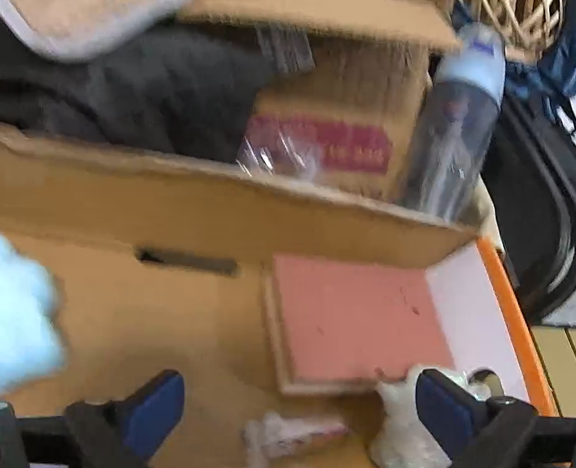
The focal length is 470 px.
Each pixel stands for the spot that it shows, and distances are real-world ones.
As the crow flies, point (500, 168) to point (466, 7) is three hundred twenty-six millimetres.
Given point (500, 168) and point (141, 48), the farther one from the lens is point (500, 168).
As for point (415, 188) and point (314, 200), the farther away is point (415, 188).
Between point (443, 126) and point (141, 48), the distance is two hundred seventy-four millimetres.
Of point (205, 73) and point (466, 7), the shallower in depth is point (205, 73).
